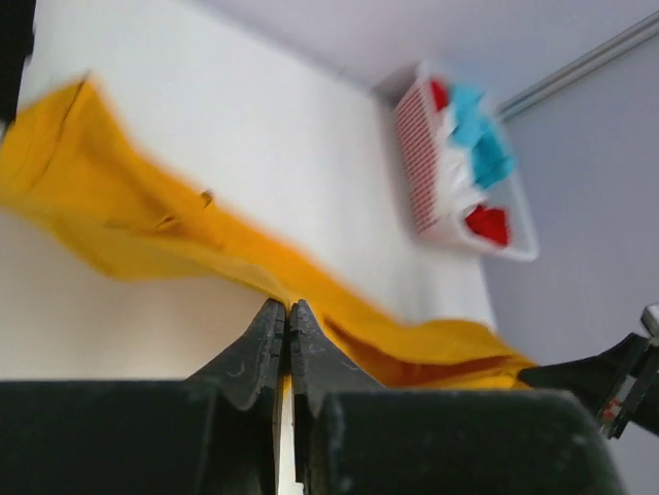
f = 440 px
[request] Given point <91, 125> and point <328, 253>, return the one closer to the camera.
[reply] point <91, 125>
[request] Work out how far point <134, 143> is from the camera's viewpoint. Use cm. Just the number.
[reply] 45.7
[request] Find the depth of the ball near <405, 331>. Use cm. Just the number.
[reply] No ball in view.
